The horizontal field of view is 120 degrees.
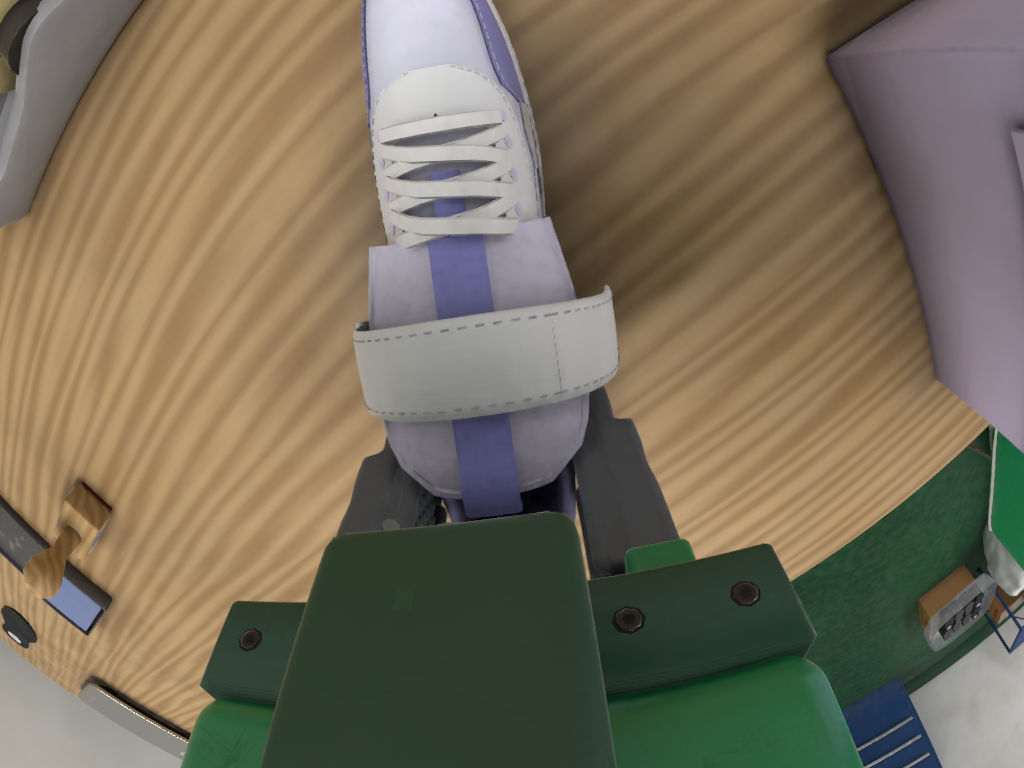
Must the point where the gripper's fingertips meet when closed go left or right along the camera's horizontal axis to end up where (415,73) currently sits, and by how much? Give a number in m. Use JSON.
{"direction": "left", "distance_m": 0.020}

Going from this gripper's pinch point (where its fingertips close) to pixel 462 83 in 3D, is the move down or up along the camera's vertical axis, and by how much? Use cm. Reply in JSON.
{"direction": "up", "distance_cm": 8.3}

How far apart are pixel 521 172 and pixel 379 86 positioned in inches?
1.68

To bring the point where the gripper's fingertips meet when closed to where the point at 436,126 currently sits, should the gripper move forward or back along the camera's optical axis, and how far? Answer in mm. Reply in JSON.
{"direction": "back", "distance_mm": 59}

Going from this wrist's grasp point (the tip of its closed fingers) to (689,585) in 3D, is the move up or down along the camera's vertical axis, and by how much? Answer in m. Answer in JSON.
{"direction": "down", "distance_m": 0.018}

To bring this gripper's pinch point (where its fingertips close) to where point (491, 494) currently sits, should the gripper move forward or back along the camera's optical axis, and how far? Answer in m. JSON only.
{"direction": "back", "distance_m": 0.055}

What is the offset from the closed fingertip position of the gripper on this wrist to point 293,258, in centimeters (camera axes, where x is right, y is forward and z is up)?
(-8.4, 1.9, 6.2)

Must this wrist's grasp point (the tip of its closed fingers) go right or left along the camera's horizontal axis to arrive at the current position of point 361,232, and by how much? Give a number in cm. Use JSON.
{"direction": "left", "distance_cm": 5.4}

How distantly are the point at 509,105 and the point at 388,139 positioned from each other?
0.03m

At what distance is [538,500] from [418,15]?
169 mm

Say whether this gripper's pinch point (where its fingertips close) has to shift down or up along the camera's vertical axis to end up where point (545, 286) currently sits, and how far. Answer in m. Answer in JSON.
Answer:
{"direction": "up", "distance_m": 0.034}

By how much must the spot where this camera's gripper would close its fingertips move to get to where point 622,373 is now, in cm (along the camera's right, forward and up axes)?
(5.0, 4.8, 1.7)

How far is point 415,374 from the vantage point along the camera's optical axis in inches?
3.92

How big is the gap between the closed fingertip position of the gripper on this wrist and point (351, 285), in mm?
83

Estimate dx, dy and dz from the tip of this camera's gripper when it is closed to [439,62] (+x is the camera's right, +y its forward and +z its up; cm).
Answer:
(-1.4, -5.9, 8.9)

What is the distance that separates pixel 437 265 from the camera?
0.10 m

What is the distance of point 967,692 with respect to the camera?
2.13 m

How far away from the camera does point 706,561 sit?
6.8 cm

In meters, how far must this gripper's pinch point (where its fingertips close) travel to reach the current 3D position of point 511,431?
0.05

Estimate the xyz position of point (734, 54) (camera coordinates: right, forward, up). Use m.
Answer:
(0.084, 0.141, 0.124)
